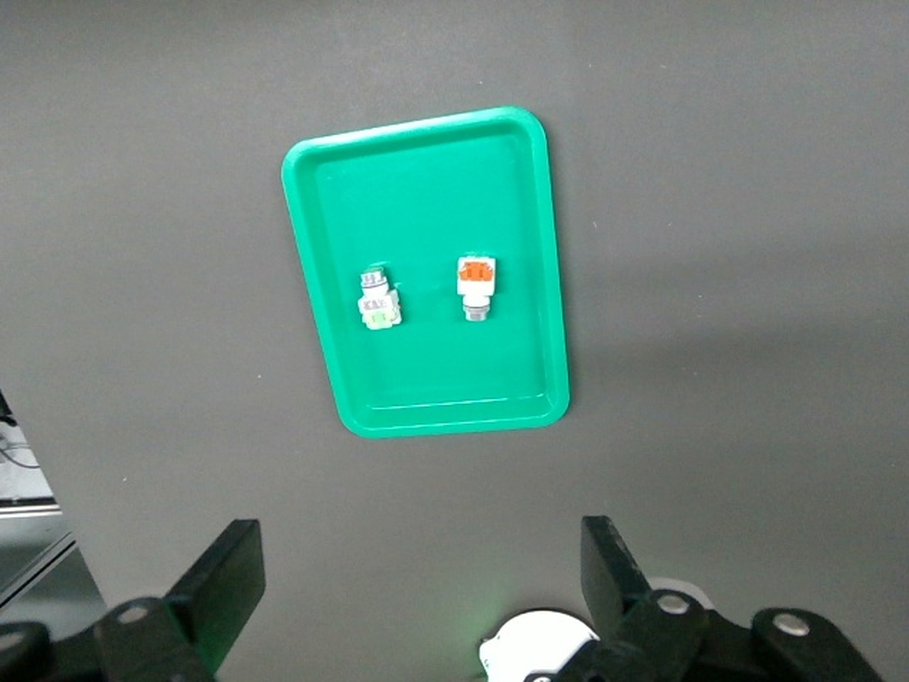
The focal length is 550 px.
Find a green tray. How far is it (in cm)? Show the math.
Location: (408, 198)
Edges: (408, 124), (458, 432)
Apparent size = sqrt((458 - 408)**2 + (432 - 124)**2) = 312 px
Physical size ~ 33.4 cm
Depth = focal length * physical size / apparent size = 550 * 33.4 / 312 = 58.9 cm
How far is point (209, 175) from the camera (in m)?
0.59
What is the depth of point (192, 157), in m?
0.59
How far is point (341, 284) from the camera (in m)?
0.61
